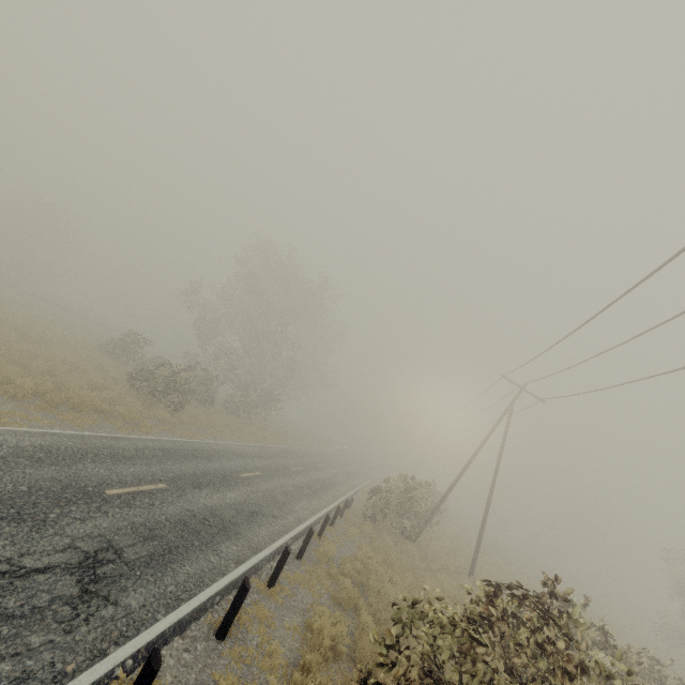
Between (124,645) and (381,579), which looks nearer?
(124,645)

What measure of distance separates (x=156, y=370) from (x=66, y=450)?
12.5 meters

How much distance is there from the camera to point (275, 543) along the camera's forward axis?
10906 mm

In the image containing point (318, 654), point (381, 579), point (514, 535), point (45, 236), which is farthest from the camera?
point (514, 535)

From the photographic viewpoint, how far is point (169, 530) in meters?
8.36

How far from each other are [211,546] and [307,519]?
22.0ft

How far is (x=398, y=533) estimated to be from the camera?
19562 millimetres

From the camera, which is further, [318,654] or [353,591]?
[353,591]

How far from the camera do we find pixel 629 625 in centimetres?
3186

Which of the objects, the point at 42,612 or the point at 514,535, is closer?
the point at 42,612

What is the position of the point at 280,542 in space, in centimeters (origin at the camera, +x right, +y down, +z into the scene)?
(-201, 652, 1120)

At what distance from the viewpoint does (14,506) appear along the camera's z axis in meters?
6.41

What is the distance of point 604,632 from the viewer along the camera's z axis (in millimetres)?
8922

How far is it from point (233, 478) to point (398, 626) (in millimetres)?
10158

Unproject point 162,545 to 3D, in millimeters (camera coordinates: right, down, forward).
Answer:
(-4036, 4539, 7664)

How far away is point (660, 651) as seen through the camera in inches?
1102

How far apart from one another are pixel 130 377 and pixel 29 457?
15.4 m

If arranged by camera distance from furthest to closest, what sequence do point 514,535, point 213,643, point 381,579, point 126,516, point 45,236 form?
point 514,535 → point 45,236 → point 381,579 → point 126,516 → point 213,643

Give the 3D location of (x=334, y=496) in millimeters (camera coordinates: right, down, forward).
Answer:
(-505, 9669, 21562)
